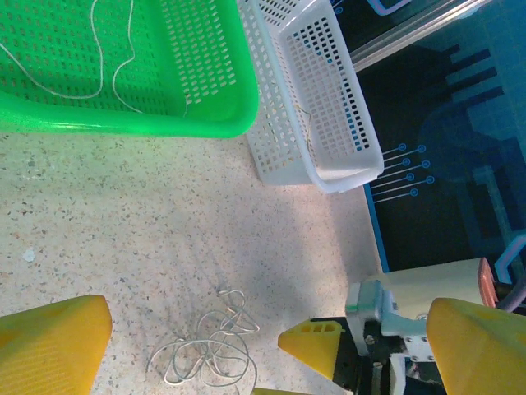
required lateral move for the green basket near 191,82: left
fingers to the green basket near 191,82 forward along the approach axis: 0.31 meters
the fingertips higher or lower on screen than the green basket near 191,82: lower
